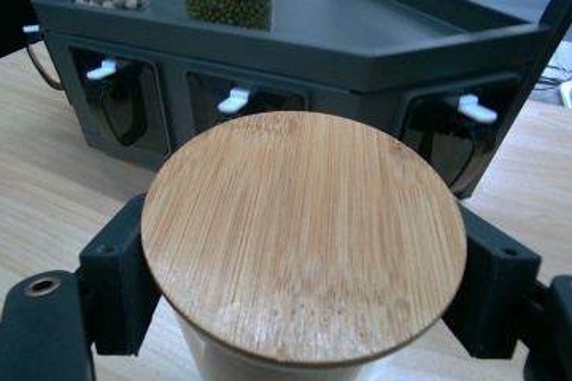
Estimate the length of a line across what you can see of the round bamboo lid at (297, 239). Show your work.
Actual size ~ 6.6 cm
Endpoints: (142, 239), (464, 239)
Size in the image = 464 - 142 = 322 px
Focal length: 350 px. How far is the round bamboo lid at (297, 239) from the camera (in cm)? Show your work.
Distance = focal length * actual size / size in the image = 350 * 6.6 / 322 = 7.2 cm
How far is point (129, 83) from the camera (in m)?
0.252
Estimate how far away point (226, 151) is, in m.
0.089
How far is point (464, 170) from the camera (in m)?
0.210
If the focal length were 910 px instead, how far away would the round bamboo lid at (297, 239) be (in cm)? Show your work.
Distance = focal length * actual size / size in the image = 910 * 6.6 / 322 = 18.7 cm
